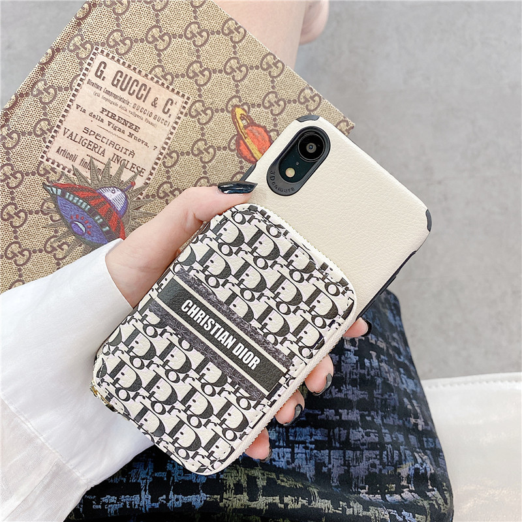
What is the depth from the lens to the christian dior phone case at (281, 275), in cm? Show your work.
Edges: (377, 163), (143, 434)
Real span across the view ≈ 16.1 cm
Apparent span = √((377 - 143)² + (434 - 163)²) = 358 px
Focal length ≈ 520 px
Depth = focal length × real span / apparent span = 520 × 16.1 / 358 = 23.4 cm
